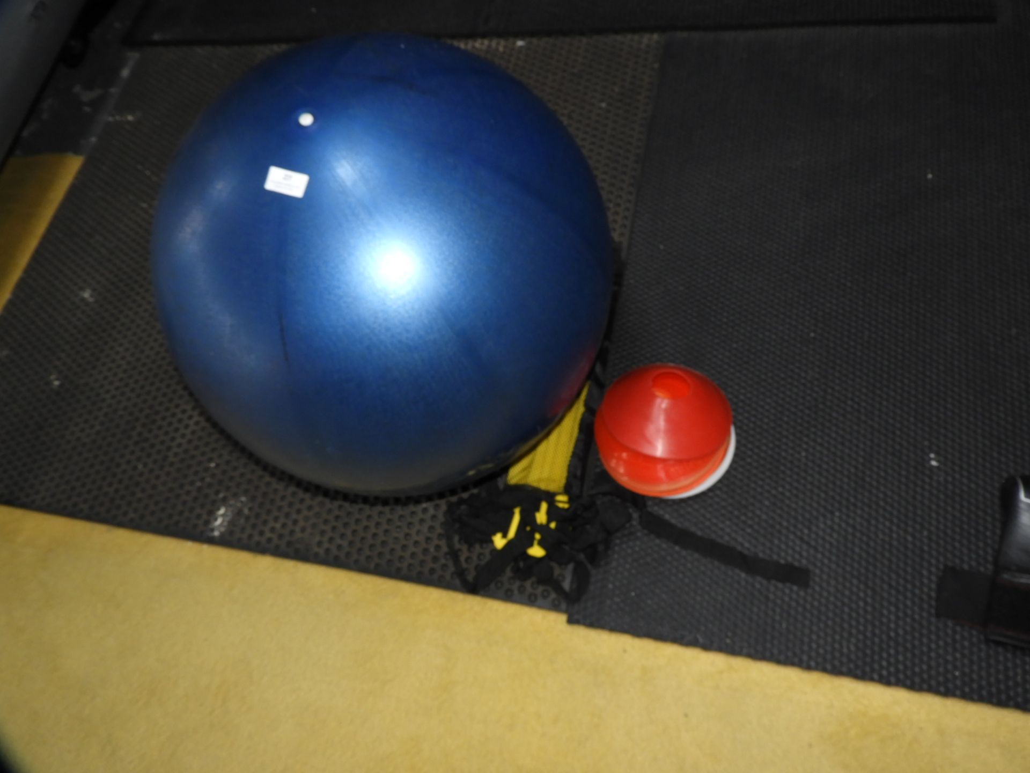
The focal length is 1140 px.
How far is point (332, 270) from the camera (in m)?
1.425
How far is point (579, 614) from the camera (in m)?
1.792
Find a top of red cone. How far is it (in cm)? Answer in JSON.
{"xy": [668, 412], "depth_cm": 172.5}
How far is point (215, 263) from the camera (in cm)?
146.1
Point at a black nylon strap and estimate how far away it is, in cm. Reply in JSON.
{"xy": [724, 553], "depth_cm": 179.2}
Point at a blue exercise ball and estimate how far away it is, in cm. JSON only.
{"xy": [383, 264], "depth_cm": 142.5}
